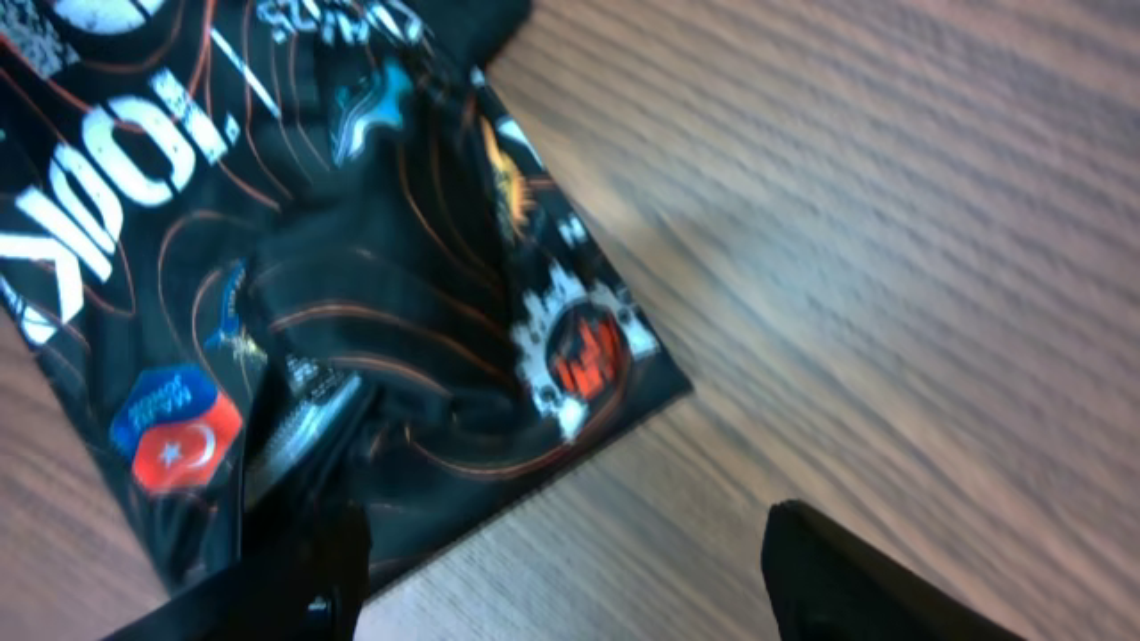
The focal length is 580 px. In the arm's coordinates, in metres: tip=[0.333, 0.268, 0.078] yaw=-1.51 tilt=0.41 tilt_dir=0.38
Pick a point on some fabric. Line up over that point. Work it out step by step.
Fabric: at (414, 292)
Where the gripper would land: (602, 420)
Gap right in the image ≈ -0.050 m
Gap up in the image ≈ 0.039 m
Image right, in the arm's axes = (cos(yaw), sin(yaw)) = (cos(-1.51), sin(-1.51)) = (0.061, -0.998)
Image up, in the arm's axes = (-sin(yaw), cos(yaw)) = (0.998, 0.061)
Move = gap right * image right + gap up * image up = -0.050 * (0.061, -0.998) + 0.039 * (0.998, 0.061) = (0.036, 0.052) m
Target = tip + move = (0.333, 0.268) + (0.036, 0.052) = (0.369, 0.320) m
Distance to move = sqrt(0.036^2 + 0.052^2) = 0.063 m
Lined up before the move (within 0.02 m)? 0.063 >= 0.02, so no
